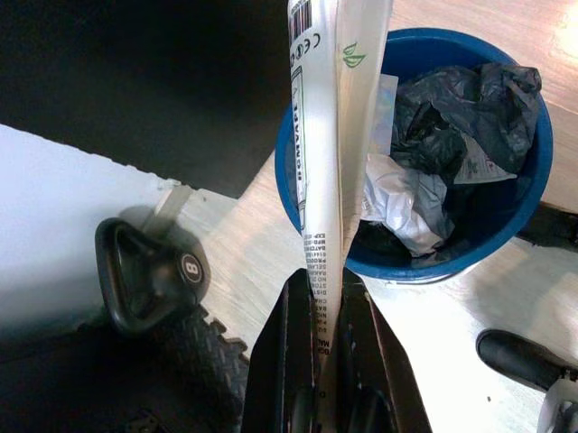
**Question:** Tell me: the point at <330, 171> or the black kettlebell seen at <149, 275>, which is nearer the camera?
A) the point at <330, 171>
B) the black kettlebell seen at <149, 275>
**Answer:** A

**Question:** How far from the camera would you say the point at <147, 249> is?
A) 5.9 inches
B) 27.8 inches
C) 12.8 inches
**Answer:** B

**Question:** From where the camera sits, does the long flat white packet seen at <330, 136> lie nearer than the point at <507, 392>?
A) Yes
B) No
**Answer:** A

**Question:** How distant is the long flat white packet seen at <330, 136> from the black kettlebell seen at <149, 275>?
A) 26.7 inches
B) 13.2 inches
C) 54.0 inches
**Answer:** A

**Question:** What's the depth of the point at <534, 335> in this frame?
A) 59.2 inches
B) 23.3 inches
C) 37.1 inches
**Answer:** B

